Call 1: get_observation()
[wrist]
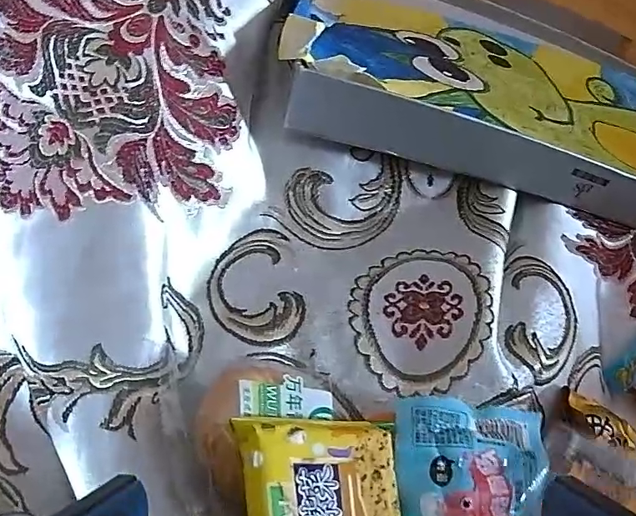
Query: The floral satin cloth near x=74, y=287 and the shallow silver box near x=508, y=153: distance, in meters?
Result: 0.224
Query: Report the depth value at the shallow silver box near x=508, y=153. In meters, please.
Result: 0.316
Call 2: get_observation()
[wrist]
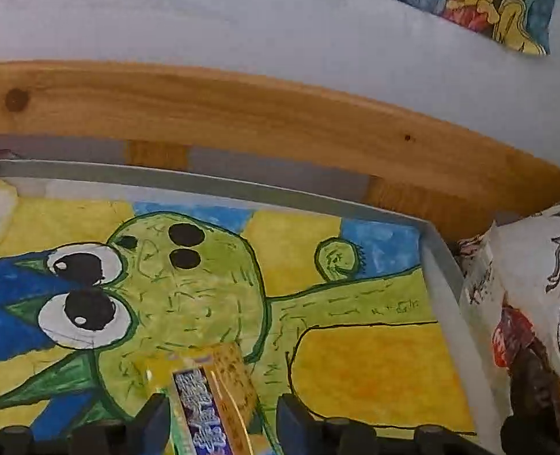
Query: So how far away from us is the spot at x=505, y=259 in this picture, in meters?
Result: 0.280
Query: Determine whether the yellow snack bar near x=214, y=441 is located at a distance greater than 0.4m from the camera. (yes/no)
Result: No.
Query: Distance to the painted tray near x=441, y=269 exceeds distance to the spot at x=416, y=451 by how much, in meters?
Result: 0.223
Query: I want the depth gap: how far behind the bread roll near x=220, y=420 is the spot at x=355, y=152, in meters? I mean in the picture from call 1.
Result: 0.140
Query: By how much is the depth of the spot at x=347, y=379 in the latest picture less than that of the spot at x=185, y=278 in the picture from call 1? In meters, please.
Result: 0.037
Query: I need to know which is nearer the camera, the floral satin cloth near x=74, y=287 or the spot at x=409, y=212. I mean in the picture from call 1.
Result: floral satin cloth near x=74, y=287
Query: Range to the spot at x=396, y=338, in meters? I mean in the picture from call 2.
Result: 0.268
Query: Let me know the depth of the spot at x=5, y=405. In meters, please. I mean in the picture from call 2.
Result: 0.165
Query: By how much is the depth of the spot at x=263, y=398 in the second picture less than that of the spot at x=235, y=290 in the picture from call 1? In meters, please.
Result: 0.068
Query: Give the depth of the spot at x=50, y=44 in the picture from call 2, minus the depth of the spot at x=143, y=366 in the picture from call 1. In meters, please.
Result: 0.083
